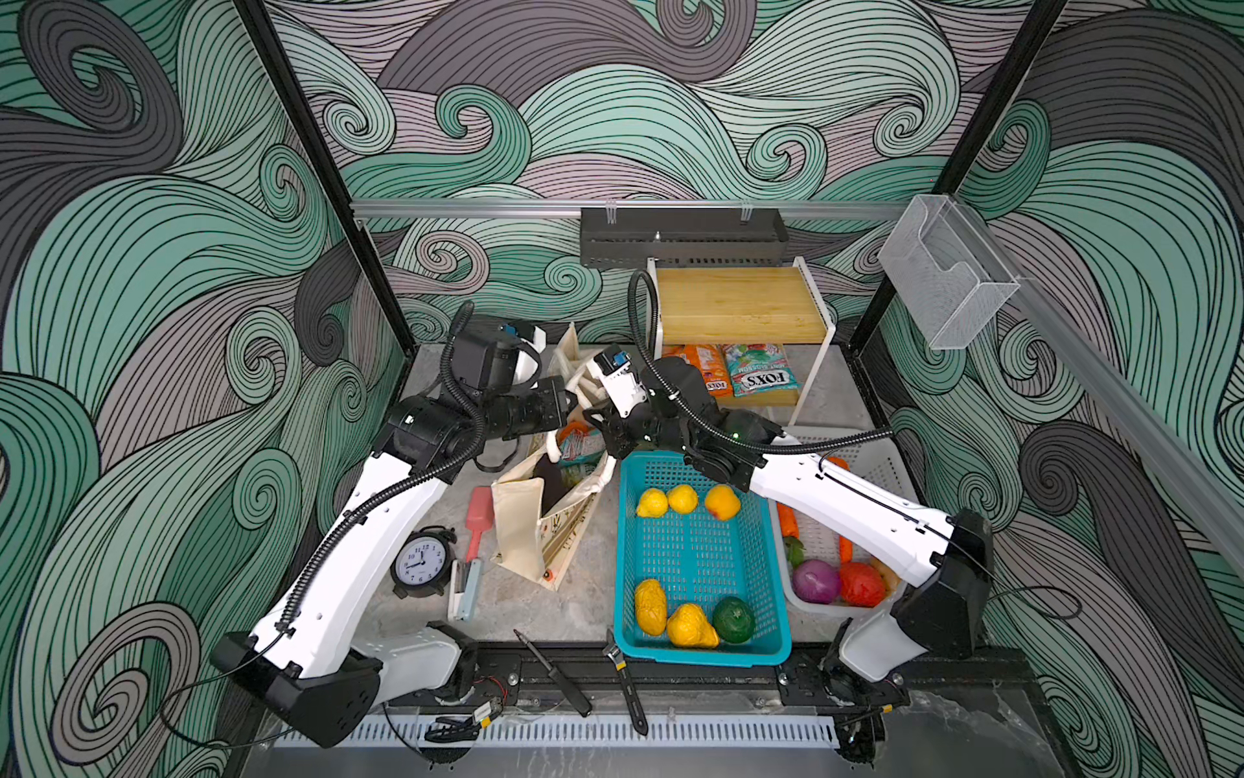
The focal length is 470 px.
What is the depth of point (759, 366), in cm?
92.9
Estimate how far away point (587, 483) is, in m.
0.693
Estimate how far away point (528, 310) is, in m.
1.220
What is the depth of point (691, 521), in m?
0.926
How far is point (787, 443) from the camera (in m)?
0.512
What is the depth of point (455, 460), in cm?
42.5
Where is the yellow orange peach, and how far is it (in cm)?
(722, 502), 90.3 cm
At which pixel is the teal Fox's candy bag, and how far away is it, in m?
(755, 367), 0.930 m
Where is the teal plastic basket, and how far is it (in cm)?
(747, 544), 86.3 cm
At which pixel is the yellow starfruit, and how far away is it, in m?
(652, 606), 0.777 m
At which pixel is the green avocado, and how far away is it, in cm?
(732, 618), 76.1 cm
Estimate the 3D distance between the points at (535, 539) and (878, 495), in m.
0.429
